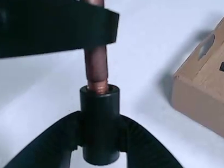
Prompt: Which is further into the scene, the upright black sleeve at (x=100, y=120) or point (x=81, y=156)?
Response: That's point (x=81, y=156).

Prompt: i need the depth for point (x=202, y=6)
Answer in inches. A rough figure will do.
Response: Its depth is about 18 in.

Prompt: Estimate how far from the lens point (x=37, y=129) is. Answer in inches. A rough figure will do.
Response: 13 in, roughly.

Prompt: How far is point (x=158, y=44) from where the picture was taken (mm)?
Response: About 411 mm from the camera.

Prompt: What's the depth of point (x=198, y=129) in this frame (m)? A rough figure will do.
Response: It's roughly 0.31 m from the lens.

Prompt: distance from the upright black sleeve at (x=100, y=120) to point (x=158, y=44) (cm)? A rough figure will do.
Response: ~31 cm

